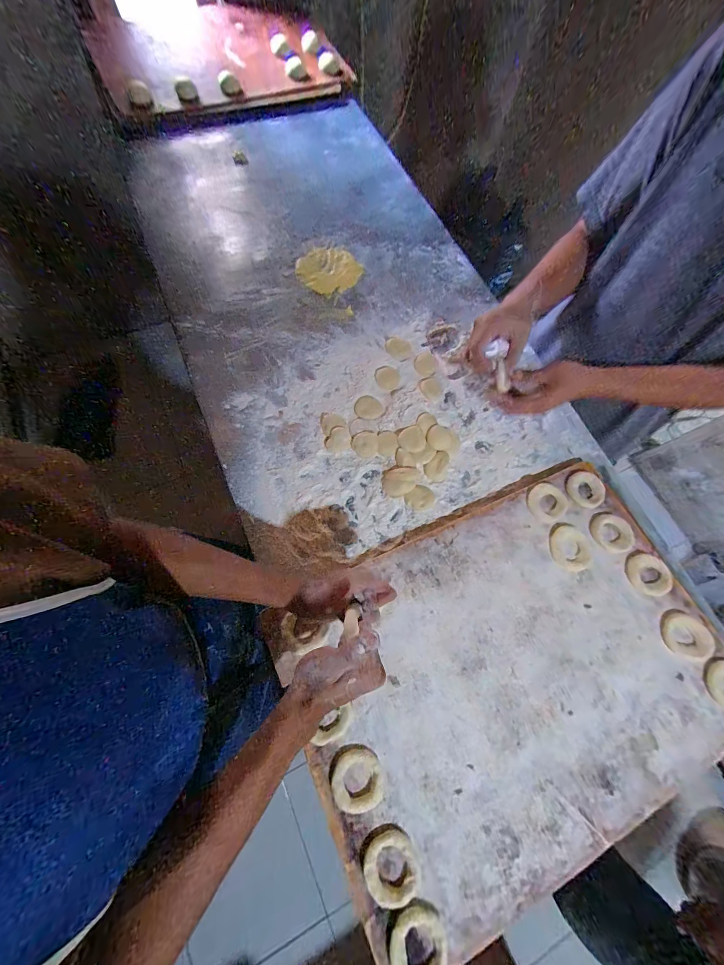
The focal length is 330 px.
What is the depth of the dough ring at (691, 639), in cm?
47.8
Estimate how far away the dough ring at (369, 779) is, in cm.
38.8
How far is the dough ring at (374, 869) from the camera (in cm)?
36.1
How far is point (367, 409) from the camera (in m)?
0.58
